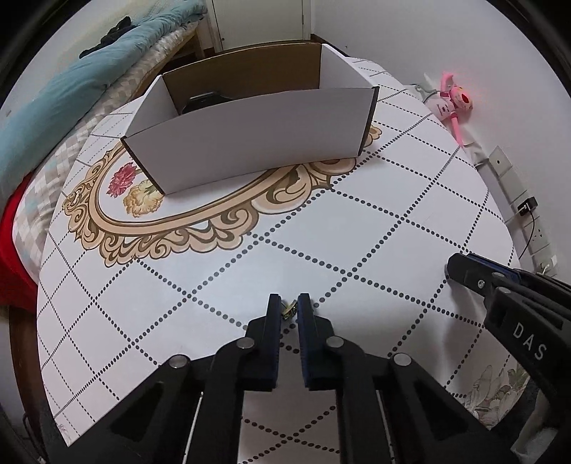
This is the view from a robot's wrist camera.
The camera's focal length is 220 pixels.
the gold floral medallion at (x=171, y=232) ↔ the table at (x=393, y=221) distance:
16.7cm
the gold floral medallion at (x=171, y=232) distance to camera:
15.1cm
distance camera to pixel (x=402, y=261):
13.6cm
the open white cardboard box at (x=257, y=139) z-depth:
13.8cm
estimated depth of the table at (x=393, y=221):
14.8cm
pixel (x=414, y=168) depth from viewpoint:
16.8cm
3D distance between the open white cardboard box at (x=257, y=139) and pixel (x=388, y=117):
16.4cm
